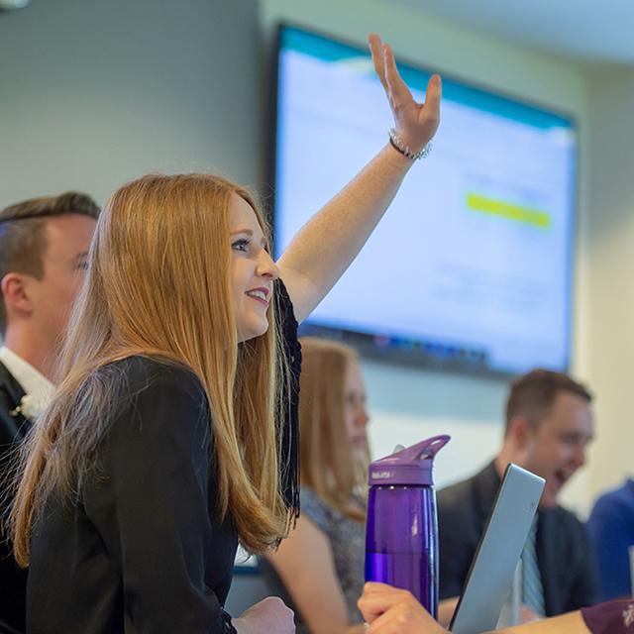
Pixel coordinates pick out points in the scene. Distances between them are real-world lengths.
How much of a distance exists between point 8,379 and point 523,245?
376 cm

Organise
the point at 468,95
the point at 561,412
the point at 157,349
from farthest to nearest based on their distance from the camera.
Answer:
the point at 468,95 > the point at 561,412 > the point at 157,349

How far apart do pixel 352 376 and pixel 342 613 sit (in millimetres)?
774

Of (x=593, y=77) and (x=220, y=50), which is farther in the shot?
(x=593, y=77)

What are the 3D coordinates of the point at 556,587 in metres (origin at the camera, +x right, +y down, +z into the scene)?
(0.58, 0.66, 4.99)

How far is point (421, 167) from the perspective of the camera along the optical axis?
20.9 feet

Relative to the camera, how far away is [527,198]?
6.93m

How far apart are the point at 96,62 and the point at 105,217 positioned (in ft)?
9.20

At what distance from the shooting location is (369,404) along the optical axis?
6094mm

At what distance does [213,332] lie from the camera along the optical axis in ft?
7.38

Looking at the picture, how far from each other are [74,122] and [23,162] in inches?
10.3

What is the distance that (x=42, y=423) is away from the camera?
228cm

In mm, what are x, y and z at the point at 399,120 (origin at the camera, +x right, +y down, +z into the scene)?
(119, -283, 2947)

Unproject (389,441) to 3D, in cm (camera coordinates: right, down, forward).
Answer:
(22, 37, 617)

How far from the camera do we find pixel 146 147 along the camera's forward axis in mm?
5253

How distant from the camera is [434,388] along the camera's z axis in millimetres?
6424

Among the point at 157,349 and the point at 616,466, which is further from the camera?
the point at 616,466

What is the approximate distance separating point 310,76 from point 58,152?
1.13 m

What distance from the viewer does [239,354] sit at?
8.24ft

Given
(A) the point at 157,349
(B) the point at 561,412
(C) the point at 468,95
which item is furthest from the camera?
(C) the point at 468,95

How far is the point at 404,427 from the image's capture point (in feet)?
20.5

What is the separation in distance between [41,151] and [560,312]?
2653mm
